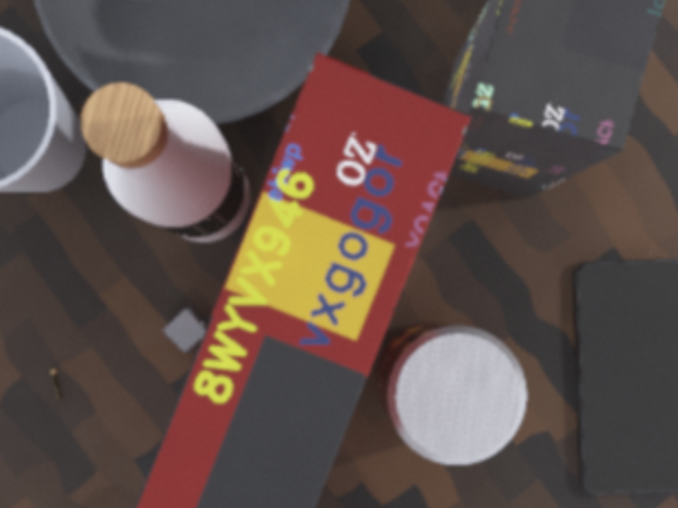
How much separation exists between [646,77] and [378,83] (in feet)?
1.189

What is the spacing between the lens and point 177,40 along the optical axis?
1.866ft

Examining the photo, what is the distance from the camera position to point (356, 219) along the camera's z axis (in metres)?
0.273

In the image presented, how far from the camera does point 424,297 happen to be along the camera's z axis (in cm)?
56.7

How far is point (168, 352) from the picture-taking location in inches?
22.13

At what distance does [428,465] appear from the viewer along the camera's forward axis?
0.561 metres

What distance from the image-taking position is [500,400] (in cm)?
45.5

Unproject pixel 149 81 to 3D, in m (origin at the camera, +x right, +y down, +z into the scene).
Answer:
(-0.117, -0.106, 0.552)

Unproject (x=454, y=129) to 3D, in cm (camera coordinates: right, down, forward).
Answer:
(3.6, -3.8, 27.5)

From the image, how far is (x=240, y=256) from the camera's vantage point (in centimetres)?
27.1

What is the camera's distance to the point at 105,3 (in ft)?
1.827

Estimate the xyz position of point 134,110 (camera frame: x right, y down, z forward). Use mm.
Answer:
(-78, -54, 338)

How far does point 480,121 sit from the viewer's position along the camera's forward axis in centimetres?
41.1
